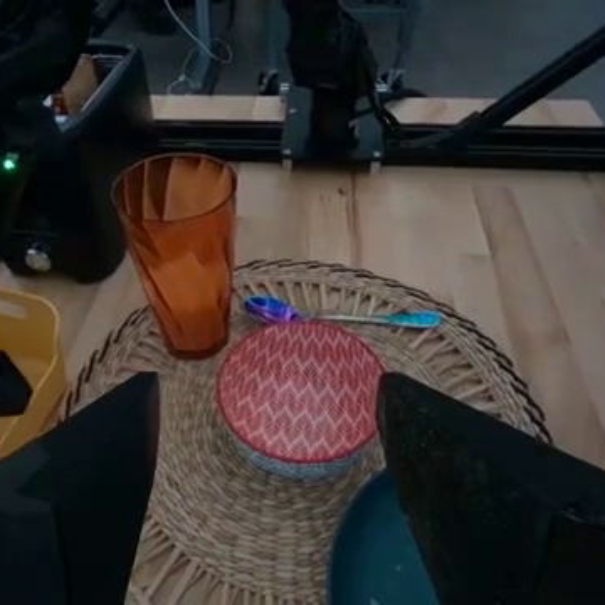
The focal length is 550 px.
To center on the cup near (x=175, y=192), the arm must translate left.
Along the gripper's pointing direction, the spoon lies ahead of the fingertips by 0.375 m.
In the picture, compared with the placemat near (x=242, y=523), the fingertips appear higher.
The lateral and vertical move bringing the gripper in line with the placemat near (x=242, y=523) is 0.001 m to the left and 0.213 m down.
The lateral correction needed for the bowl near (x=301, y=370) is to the right.
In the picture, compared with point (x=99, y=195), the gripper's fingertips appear lower.
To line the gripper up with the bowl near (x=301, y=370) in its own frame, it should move 0.042 m to the right and 0.122 m down.
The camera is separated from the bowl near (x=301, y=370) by 0.395 m.
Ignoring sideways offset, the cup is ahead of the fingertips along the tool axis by 0.342 m.
